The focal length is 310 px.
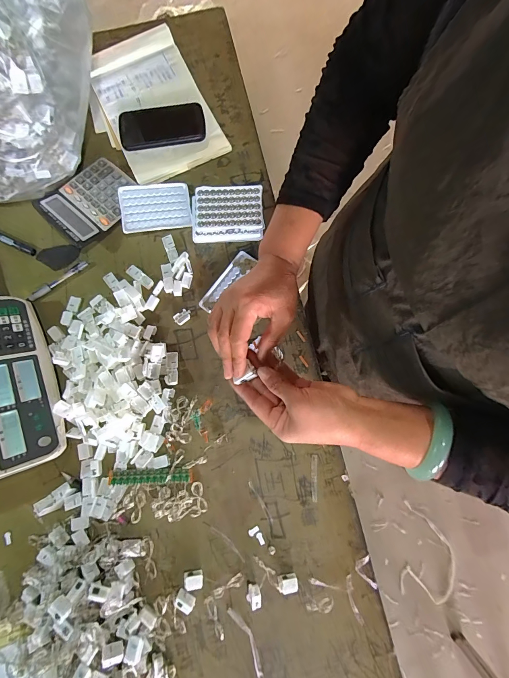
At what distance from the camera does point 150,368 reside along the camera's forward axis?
0.518 meters

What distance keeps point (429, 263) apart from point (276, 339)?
0.563ft

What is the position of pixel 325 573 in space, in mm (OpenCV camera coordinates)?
(105, 353, 494)

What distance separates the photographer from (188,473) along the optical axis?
50.1 cm

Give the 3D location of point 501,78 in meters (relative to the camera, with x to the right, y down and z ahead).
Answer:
(0.120, -0.128, 0.155)

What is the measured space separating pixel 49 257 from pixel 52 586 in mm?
532

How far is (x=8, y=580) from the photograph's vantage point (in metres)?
0.466

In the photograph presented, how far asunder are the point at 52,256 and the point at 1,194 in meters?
0.140

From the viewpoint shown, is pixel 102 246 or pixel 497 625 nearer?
pixel 102 246

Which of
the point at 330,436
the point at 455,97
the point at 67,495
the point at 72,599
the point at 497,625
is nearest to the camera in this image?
the point at 455,97

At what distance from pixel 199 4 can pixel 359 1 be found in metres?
1.009

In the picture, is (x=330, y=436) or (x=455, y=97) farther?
(x=330, y=436)

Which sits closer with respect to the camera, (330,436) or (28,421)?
(330,436)

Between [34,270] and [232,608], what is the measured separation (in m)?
0.655

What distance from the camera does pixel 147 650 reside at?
0.454m

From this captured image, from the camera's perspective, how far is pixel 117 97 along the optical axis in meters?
0.606

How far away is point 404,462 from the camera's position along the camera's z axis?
303 mm

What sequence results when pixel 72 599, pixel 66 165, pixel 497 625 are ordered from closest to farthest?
pixel 72 599
pixel 66 165
pixel 497 625

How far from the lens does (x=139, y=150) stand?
59.3 centimetres

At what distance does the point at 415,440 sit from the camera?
0.300 m

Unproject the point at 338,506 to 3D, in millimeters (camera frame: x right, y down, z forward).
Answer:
(130, 262, 513)

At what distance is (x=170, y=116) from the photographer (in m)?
0.601

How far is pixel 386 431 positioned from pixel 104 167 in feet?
2.146
